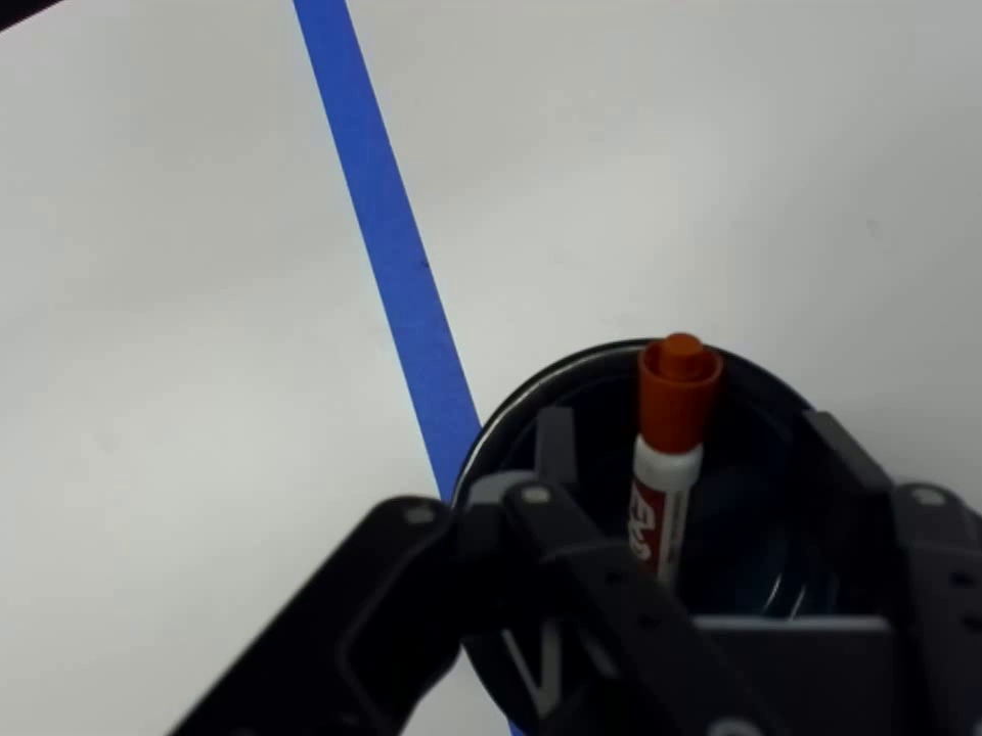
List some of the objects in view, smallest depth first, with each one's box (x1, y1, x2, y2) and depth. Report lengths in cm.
1. orange dry-erase marker: [627, 333, 723, 586]; 17.1 cm
2. black cup: [452, 339, 835, 729]; 20.3 cm
3. blue tape strip: [295, 0, 480, 501]; 29.7 cm

